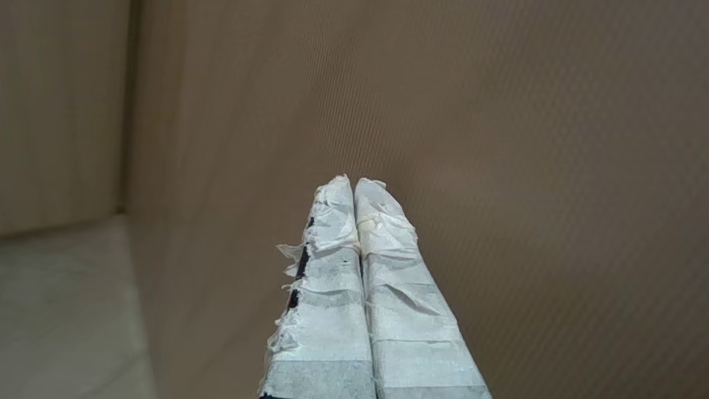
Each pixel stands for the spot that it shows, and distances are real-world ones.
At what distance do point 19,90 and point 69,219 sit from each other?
30.9 cm

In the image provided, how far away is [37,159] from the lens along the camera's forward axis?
537mm

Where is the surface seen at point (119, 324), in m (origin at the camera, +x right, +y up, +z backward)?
(-0.371, -0.197, -0.701)

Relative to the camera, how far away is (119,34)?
1.419 ft

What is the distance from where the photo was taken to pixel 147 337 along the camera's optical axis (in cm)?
70.8

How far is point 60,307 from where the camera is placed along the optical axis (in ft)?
2.21

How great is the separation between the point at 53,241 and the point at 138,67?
405 mm

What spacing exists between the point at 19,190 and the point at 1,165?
66 mm

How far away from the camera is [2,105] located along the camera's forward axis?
17.41 inches

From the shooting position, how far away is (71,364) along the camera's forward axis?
2.108 feet

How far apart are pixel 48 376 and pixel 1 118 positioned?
38.3 cm

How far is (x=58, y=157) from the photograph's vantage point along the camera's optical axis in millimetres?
551

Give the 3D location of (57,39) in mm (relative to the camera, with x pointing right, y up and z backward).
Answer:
(-266, 144, -404)

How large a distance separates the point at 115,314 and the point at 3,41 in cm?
46.0

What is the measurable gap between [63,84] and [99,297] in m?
0.39

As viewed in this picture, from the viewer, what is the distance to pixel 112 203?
0.70 metres

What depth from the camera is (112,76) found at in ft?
1.56

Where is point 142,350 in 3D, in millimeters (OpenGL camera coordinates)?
(-332, -236, -699)
